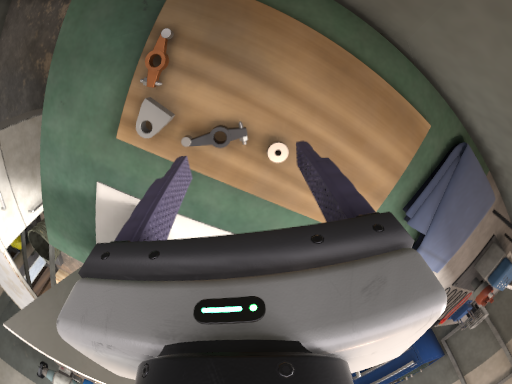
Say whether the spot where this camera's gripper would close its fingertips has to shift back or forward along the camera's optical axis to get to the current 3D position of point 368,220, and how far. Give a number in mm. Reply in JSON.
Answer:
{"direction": "back", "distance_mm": 128}

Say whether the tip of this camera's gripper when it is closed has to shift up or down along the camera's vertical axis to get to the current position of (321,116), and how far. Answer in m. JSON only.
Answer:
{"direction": "up", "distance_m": 0.069}

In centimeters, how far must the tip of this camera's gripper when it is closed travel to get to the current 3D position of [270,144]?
8.3

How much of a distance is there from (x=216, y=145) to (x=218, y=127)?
2.3 centimetres

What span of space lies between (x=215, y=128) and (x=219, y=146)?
2.4cm

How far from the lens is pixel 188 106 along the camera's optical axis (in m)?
0.259

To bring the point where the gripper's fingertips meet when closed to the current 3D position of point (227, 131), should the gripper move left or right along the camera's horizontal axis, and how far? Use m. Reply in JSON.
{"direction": "left", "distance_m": 0.022}

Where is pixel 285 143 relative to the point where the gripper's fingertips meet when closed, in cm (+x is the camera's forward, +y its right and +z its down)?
(8.4, 5.2, -3.4)

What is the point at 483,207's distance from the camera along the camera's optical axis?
35.0 cm

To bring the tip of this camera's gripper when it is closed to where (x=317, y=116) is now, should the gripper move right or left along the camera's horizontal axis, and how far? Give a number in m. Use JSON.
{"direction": "right", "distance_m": 0.093}

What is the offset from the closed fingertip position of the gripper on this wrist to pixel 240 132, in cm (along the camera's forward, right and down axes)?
(6.2, -0.6, -4.3)

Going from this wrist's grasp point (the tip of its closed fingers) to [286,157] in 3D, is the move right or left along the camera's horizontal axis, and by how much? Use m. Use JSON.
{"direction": "right", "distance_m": 0.052}

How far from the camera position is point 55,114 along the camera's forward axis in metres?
0.245

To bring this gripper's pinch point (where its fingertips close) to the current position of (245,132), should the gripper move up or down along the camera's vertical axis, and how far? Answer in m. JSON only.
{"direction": "up", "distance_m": 0.043}

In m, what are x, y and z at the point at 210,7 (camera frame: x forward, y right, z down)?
(0.200, -0.054, -0.221)

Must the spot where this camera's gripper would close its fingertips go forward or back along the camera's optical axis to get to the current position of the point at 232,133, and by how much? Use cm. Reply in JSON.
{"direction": "forward", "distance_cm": 6.2}

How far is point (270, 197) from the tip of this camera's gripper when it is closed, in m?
0.132

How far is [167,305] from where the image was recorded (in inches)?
2.13

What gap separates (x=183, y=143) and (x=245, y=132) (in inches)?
3.14

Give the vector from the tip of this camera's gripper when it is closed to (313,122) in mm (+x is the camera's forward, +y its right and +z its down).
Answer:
(71, 88, -61)
